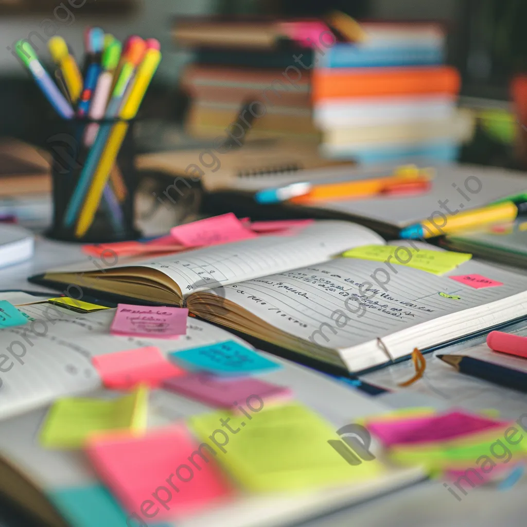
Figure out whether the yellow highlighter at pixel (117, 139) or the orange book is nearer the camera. the yellow highlighter
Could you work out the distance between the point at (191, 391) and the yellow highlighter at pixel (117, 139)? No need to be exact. about 13 inches
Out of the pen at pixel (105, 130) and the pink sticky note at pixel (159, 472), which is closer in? the pink sticky note
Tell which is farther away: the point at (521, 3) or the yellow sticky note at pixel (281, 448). the point at (521, 3)
